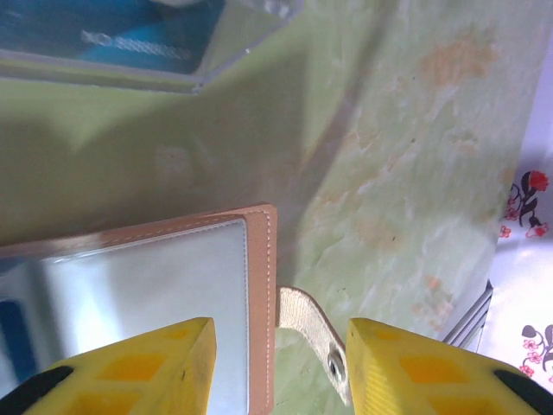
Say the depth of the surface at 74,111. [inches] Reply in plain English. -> Looks like 3.6 inches.
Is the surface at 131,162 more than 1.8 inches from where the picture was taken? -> Yes.
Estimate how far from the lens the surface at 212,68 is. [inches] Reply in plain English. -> Depth: 4.3 inches.
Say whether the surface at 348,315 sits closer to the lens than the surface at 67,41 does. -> No.
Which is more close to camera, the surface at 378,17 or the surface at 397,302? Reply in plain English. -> It looks like the surface at 378,17 is nearer.
